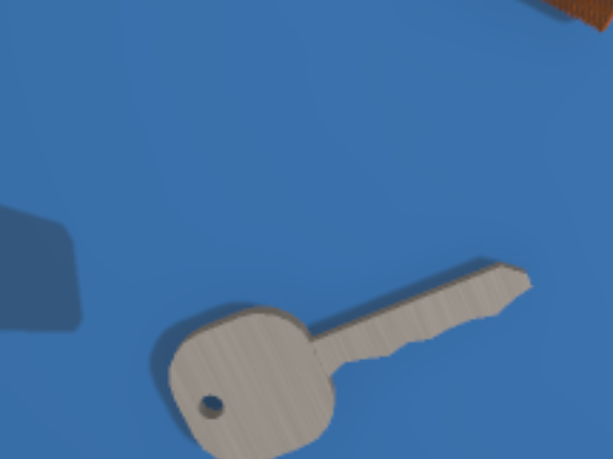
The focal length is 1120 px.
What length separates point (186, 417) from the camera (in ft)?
0.563

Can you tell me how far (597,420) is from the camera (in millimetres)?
170

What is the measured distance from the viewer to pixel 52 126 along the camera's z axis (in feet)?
0.544

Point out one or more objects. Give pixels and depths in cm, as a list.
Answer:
- key (297,366): 16.8 cm

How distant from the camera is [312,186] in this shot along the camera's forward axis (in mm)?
165

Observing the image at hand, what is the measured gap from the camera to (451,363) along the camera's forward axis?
17.0 centimetres

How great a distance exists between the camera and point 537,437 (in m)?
0.172
